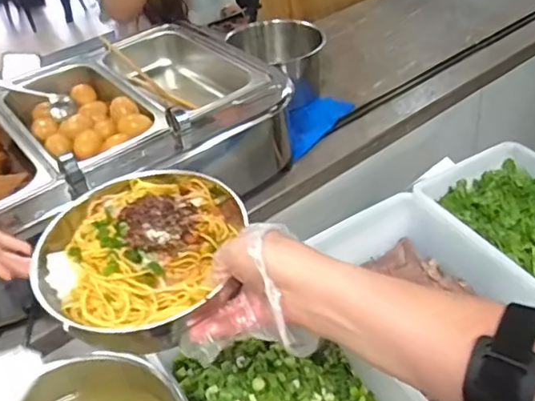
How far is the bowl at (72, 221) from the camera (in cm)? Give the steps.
Edge pixels: (192, 171), (90, 347)
Real size ≈ 17.2 cm
Size in pixels = √((192 − 90)² + (347 − 171)²) = 203 px
Focal length ≈ 560 px
Depth = focal length × real size ÷ size in pixels = 560 × 17.2 ÷ 203 = 47.4 cm
